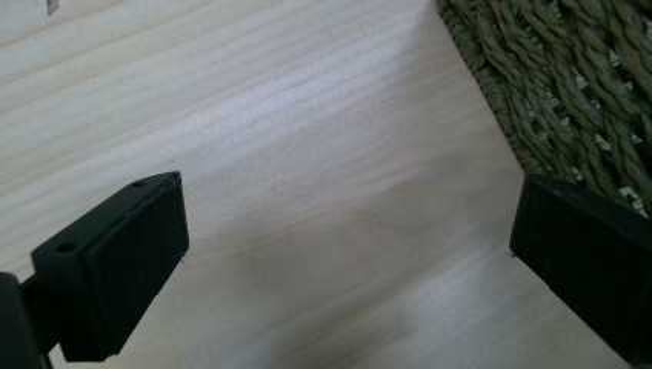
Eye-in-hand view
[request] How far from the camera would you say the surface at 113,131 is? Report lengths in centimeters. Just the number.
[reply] 12.9
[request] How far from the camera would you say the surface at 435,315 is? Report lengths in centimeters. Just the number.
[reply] 12.5
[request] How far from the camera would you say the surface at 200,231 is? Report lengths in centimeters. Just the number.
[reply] 12.6
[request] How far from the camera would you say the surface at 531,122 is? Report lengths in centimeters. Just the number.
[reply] 11.7
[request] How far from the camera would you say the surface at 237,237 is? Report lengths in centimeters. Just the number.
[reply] 12.6
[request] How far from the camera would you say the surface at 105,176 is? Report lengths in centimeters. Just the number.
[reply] 12.8
